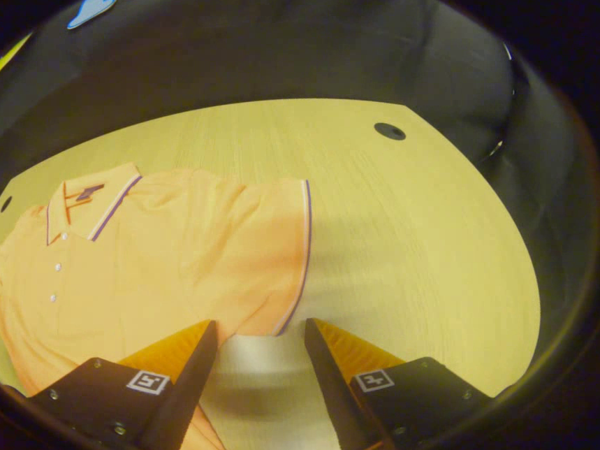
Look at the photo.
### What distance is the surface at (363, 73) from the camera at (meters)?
About 0.33 meters

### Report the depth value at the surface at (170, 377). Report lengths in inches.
About 2 inches

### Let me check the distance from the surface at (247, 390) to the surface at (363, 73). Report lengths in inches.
About 21 inches

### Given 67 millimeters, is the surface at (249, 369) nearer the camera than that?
No

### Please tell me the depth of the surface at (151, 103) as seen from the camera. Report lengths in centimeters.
About 30 centimeters

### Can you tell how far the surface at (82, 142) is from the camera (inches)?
About 11 inches

